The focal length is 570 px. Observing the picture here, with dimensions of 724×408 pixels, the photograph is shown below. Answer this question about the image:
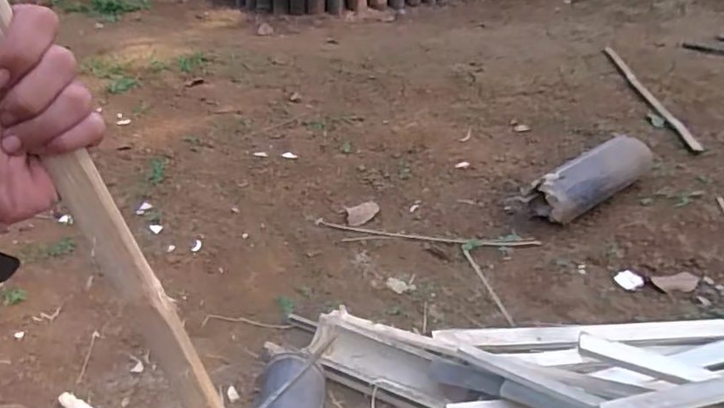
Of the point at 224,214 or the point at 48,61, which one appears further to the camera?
the point at 224,214

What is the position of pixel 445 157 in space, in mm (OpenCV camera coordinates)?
(210, -121, 1498)

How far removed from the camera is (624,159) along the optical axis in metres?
1.279

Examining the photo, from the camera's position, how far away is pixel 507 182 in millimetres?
1395

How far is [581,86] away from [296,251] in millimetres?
1209

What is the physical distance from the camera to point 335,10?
105.20 inches

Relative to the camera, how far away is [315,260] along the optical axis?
1.144 metres

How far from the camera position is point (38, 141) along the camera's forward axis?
0.272 meters

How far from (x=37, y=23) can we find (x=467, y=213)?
1.120 meters

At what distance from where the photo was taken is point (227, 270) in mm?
1113

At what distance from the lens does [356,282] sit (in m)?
1.083

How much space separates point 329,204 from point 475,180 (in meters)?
0.362

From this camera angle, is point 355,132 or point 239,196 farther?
point 355,132

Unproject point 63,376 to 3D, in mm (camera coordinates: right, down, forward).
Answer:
(-471, 272, 850)

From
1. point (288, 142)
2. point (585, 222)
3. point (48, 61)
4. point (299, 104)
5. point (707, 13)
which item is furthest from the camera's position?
point (707, 13)

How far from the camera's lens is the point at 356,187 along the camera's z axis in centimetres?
138.4

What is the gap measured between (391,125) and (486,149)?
284mm

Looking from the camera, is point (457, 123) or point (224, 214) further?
point (457, 123)

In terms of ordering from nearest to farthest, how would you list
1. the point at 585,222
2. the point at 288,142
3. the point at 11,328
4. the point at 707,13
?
the point at 11,328, the point at 585,222, the point at 288,142, the point at 707,13

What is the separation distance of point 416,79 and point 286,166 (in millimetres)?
761

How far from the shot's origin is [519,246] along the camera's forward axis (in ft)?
3.969

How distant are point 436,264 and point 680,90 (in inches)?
47.17

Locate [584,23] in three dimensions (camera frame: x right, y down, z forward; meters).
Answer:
(0.906, -0.750, 2.457)
